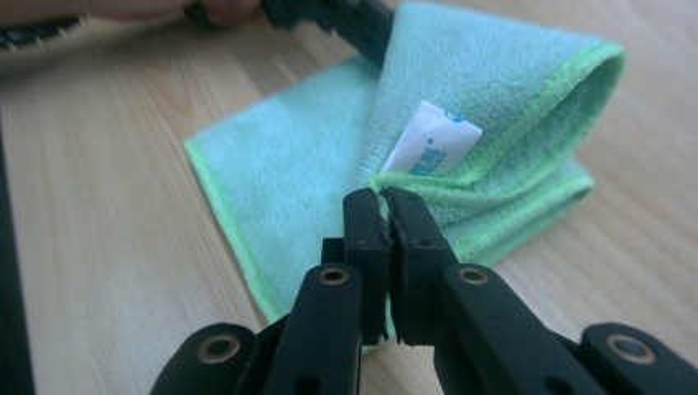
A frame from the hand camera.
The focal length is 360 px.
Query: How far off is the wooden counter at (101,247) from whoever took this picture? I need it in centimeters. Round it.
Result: 16 centimetres.
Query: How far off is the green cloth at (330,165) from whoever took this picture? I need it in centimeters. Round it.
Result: 17 centimetres.
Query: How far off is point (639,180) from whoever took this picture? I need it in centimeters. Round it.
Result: 14 centimetres.
